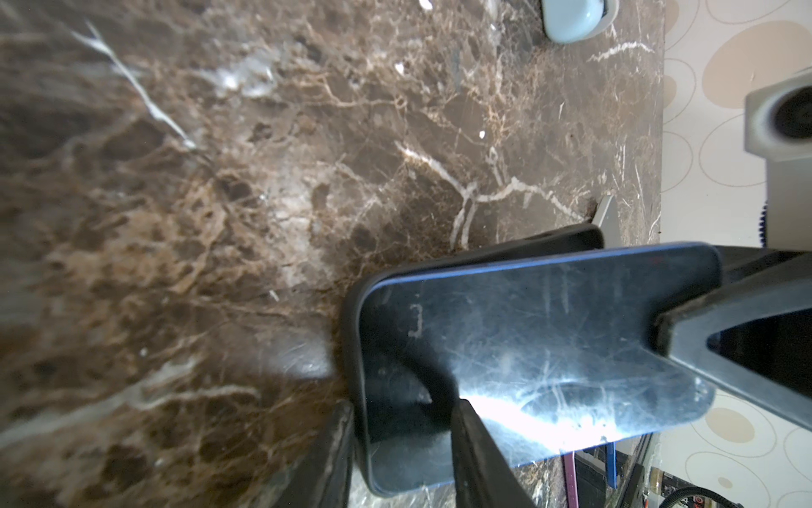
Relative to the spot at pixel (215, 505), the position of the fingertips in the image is higher.
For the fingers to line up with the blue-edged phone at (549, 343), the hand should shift 2 in to the right.
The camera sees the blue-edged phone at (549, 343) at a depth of 4 in.
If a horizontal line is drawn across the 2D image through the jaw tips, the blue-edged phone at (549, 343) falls above it.
